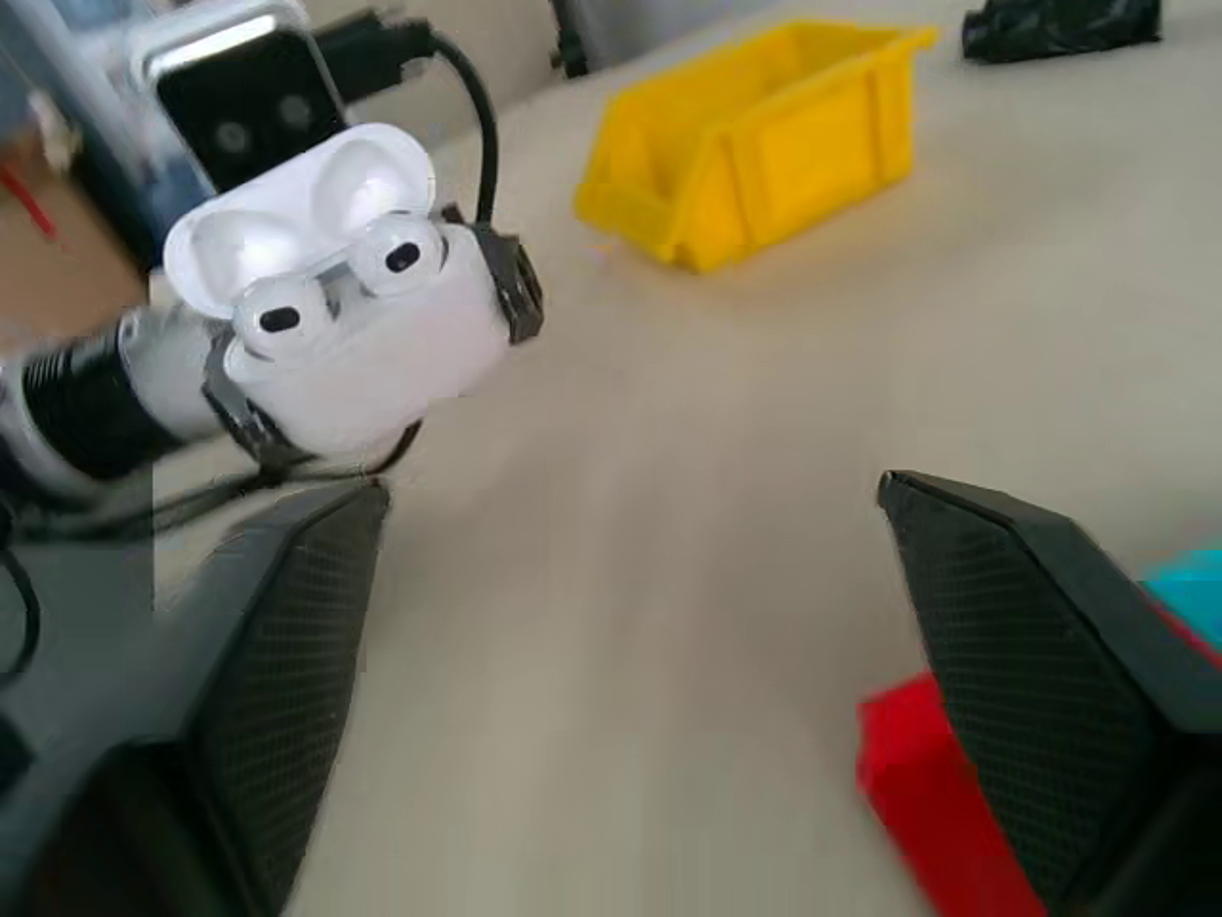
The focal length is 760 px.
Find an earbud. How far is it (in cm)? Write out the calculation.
Location: (396, 256)
Edge pixels: (354, 274), (438, 233)
Size in pixels = √((438 − 354)² + (274 − 233)²) = 93 px
Real size ≈ 1.8 cm
Depth = focal length × real size / size in pixels = 760 × 1.8 / 93 = 14.7 cm
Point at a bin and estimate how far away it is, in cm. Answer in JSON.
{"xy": [766, 134], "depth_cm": 38.0}
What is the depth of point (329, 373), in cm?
13.8
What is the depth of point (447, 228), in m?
0.15
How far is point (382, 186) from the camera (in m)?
0.15
